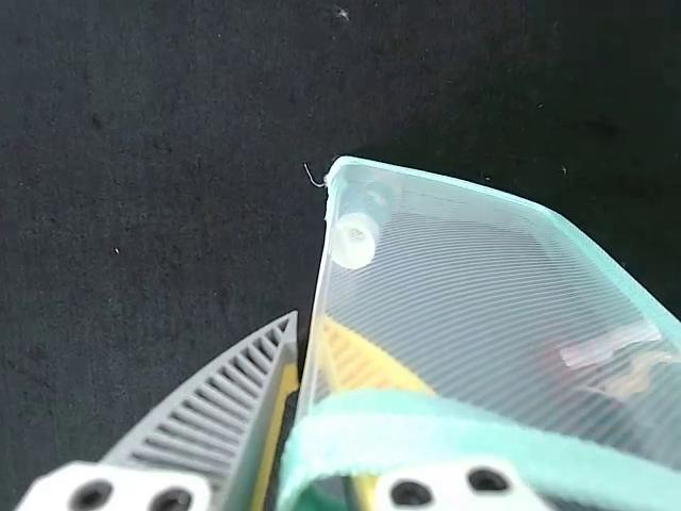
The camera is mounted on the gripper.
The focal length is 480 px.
viewer distance to pixel x=102, y=488 (inches)	3
pixel x=54, y=380 camera depth (inches)	11
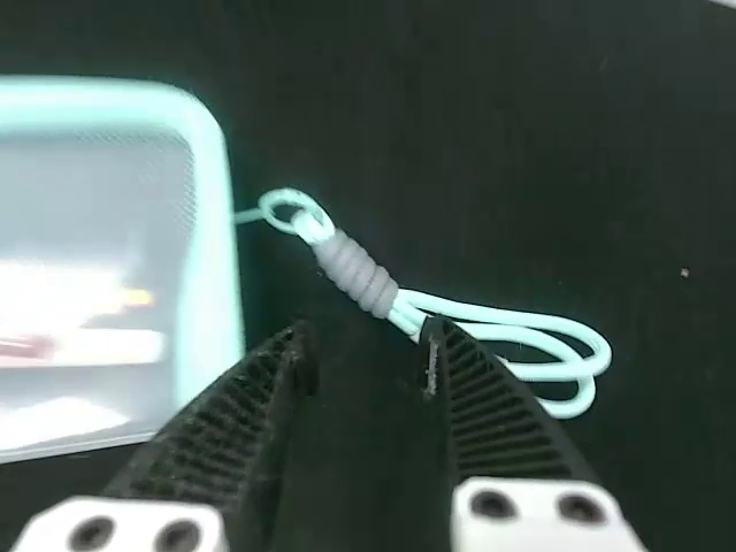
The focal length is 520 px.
viewer distance to pixel x=337, y=321 (inches)	8
pixel x=309, y=146 camera depth (inches)	9
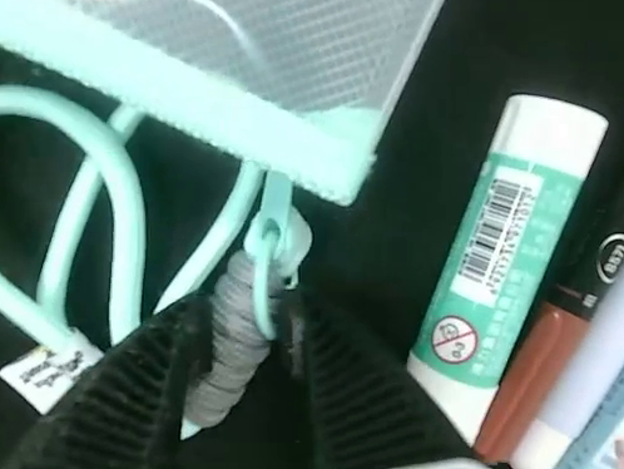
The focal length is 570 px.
viewer distance to the glue stick seen at x=506, y=242 (inches)	5
pixel x=548, y=240 camera depth (inches)	5
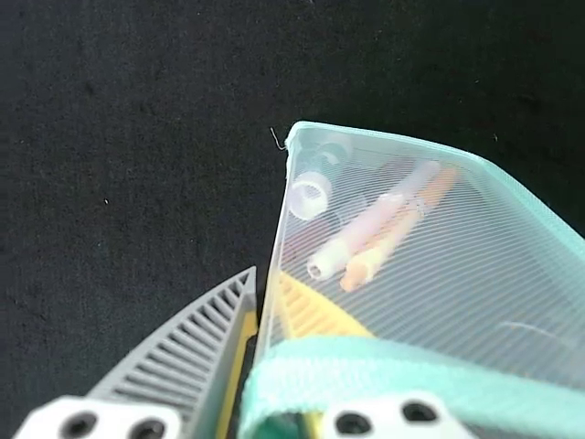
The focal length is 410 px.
viewer distance to pixel x=47, y=221 (inches)	10
pixel x=186, y=207 camera depth (inches)	10
